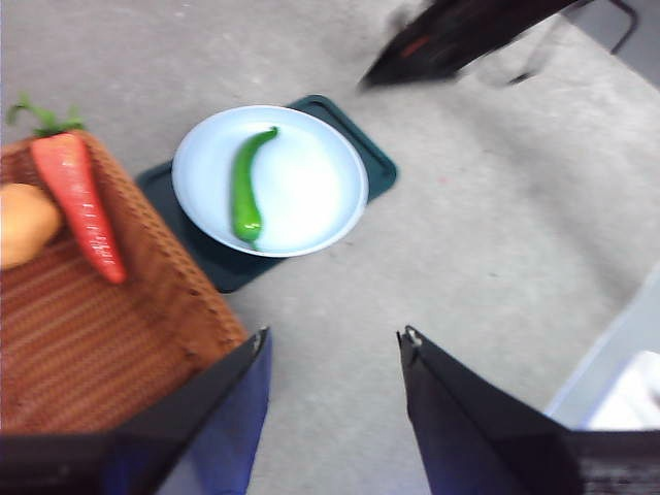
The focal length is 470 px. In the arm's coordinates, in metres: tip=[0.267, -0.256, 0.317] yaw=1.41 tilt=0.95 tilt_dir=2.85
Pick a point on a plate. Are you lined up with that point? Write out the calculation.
Plate: at (308, 196)
Where the gripper would land, going straight down: (276, 481)
Gap right in the image ≈ 0.016 m
Gap up in the image ≈ 0.280 m
Image right, in the arm's axes = (cos(yaw), sin(yaw)) = (cos(1.41), sin(1.41)) = (0.160, 0.987)
Image up, in the arm's axes = (-sin(yaw), cos(yaw)) = (-0.987, 0.160)
Move = gap right × image right + gap up × image up = 0.016 × (0.160, 0.987) + 0.280 × (-0.987, 0.160) = (-0.274, 0.061) m
Goal = tip + move = (0.267, -0.256) + (-0.274, 0.061) = (-0.007, -0.195) m
Length of the move = √((-0.274)² + 0.061²) = 0.281 m
Lined up (within 0.02 m)? 0.281 ≥ 0.02, so no
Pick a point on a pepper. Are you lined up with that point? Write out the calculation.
Pepper: at (244, 186)
Where the gripper would land, going straight down: (276, 481)
Gap right in the image ≈ -0.052 m
Gap up in the image ≈ 0.267 m
Image right, in the arm's axes = (cos(yaw), sin(yaw)) = (cos(1.41), sin(1.41)) = (0.160, 0.987)
Image up, in the arm's axes = (-sin(yaw), cos(yaw)) = (-0.987, 0.160)
Move = gap right × image right + gap up × image up = -0.052 × (0.160, 0.987) + 0.267 × (-0.987, 0.160) = (-0.272, -0.009) m
Goal = tip + move = (0.267, -0.256) + (-0.272, -0.009) = (-0.005, -0.265) m
Length of the move = √((-0.272)² + (-0.009)²) = 0.272 m
Lined up (within 0.02 m)? 0.272 ≥ 0.02, so no
